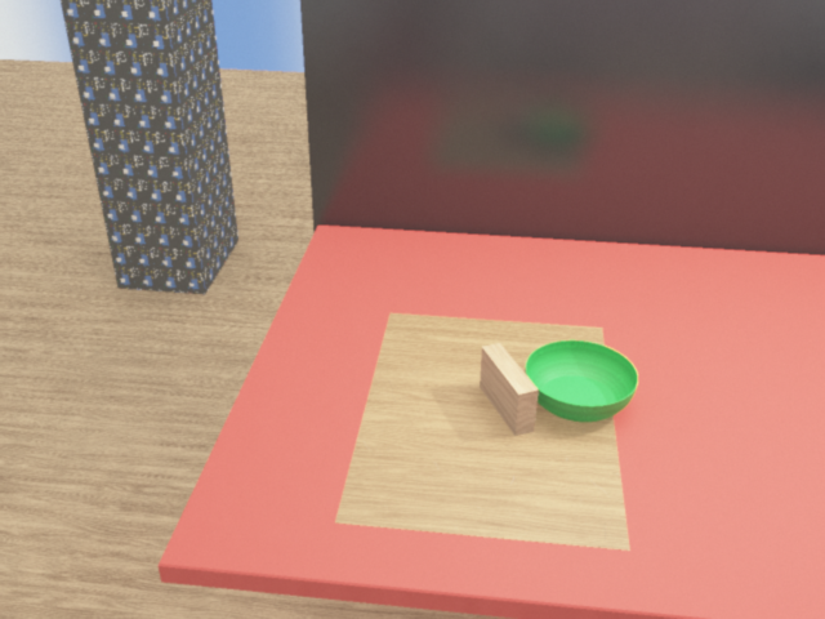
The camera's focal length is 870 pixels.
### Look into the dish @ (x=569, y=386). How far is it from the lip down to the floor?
about 1.8 inches

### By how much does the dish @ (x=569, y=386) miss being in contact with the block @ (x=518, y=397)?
about 0.5 inches

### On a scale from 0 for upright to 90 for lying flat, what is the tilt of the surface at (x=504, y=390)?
about 1°

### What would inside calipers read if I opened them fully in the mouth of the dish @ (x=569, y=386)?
about 5.7 inches

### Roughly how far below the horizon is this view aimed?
about 32°

